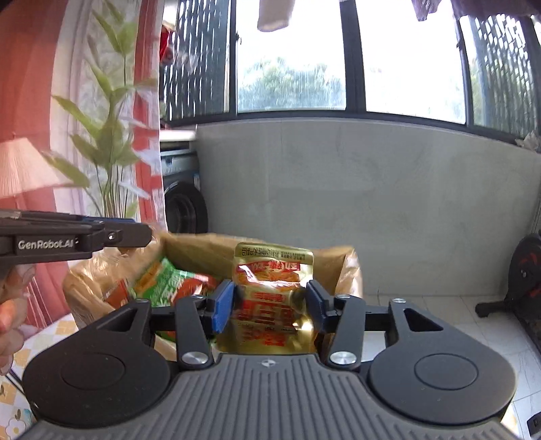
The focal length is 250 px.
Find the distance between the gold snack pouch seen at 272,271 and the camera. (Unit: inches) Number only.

5.3

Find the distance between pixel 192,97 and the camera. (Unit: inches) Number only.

61.7

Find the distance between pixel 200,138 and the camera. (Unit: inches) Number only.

56.3

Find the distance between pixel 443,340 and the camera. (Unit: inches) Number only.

2.2

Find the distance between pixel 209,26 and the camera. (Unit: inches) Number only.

53.8

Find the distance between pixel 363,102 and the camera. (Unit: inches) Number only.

49.5

